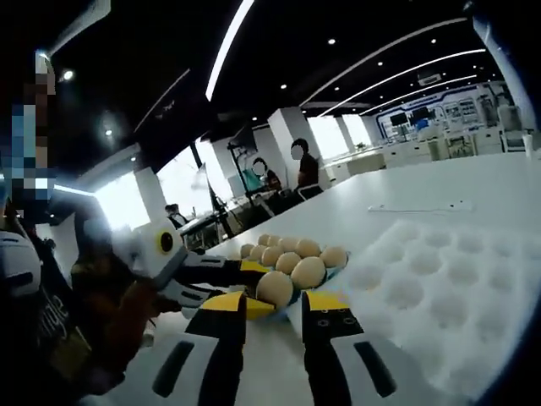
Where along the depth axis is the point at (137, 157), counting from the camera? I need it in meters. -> 3.38 metres.
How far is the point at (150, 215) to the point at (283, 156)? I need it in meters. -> 4.03 metres.
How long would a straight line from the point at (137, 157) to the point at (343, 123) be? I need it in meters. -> 6.59 metres.
